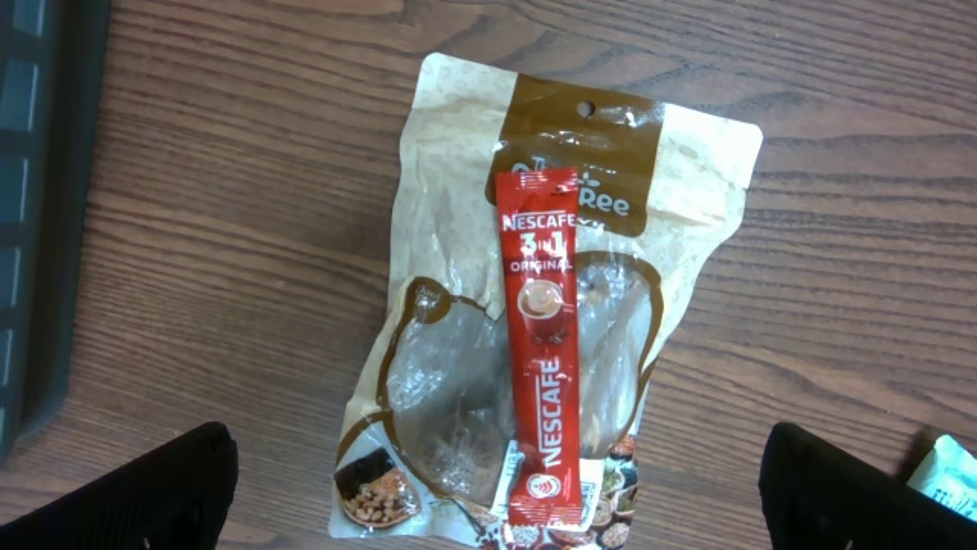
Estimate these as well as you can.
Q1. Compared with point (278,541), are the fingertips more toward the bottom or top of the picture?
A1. top

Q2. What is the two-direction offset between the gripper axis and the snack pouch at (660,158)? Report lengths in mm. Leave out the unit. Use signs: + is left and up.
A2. -75, 23

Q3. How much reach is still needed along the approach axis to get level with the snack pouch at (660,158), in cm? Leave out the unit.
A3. 14.7

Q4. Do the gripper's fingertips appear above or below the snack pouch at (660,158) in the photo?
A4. below

